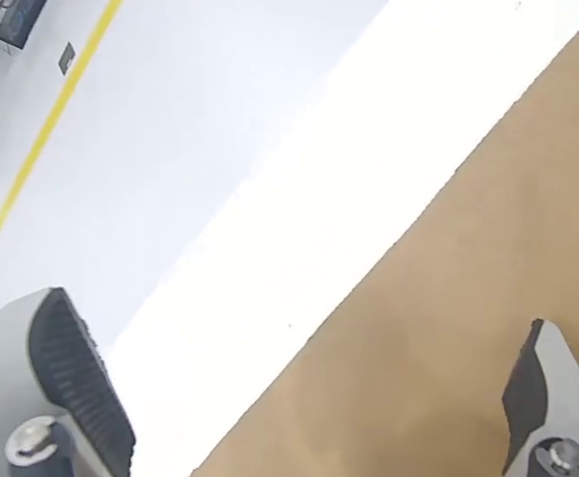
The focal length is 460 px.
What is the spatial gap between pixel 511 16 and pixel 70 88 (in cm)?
215.7

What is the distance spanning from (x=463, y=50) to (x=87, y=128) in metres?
1.900

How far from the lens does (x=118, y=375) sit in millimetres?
491

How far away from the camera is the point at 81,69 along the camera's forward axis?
2060 mm

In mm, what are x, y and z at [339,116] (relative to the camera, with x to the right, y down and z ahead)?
(39, -94, 367)

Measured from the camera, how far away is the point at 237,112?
1410 millimetres

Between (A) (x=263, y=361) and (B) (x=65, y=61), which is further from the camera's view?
(B) (x=65, y=61)

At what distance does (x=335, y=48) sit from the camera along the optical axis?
48.29 inches

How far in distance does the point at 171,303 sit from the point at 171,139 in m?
1.233

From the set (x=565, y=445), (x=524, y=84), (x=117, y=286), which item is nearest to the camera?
(x=565, y=445)

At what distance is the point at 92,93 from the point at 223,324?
1.852 m

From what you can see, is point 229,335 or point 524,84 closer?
point 524,84

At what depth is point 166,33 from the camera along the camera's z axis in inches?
67.20

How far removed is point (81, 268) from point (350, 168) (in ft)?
5.533

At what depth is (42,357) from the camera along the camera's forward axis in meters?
0.085

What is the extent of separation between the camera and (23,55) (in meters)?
2.482

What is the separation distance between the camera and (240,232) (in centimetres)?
41.0

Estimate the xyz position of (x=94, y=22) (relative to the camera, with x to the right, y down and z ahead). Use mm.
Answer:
(-825, -911, 2051)

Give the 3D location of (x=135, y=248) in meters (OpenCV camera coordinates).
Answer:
(-0.533, 0.036, 1.604)

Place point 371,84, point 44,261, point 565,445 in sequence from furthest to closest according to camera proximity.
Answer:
point 44,261 > point 371,84 > point 565,445

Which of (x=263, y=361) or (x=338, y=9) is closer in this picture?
(x=263, y=361)

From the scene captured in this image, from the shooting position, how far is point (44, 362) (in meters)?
0.085

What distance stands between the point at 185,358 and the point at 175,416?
0.058 m
